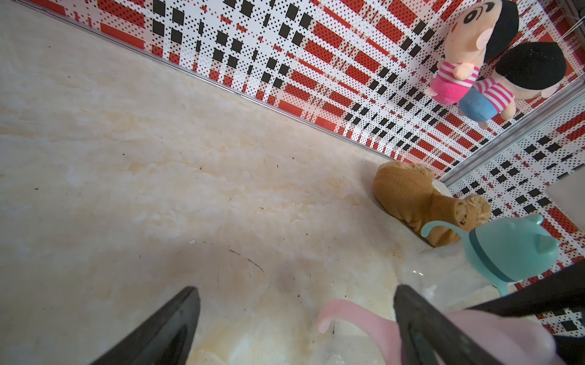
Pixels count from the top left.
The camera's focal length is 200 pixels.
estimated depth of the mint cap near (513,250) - 23.7cm.
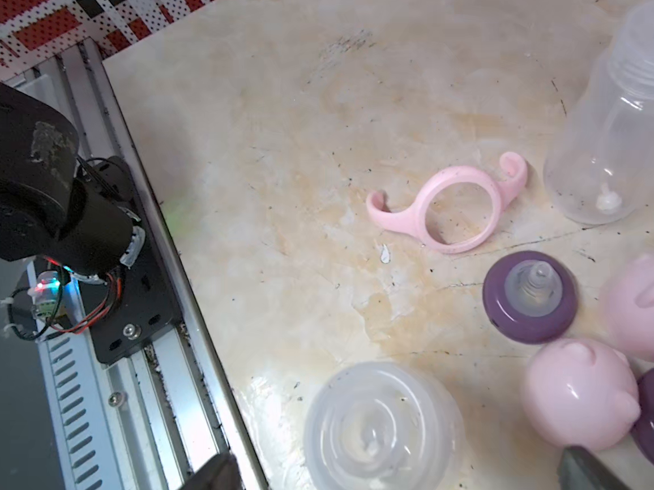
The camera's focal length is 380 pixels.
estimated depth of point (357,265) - 32.2cm.
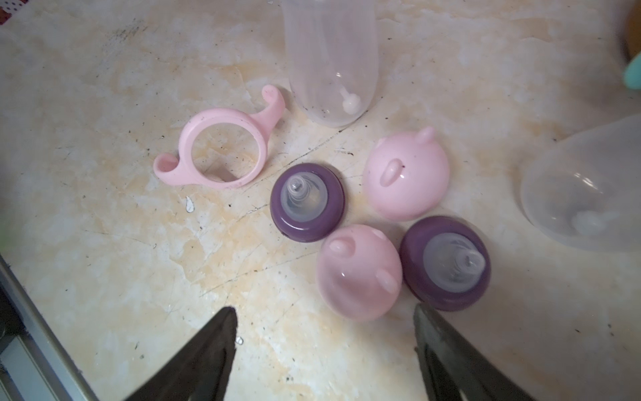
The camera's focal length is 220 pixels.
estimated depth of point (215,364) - 8.2cm.
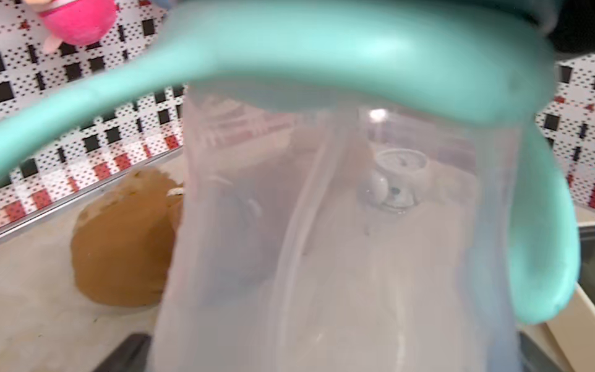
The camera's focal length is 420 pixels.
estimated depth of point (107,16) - 43.7cm.
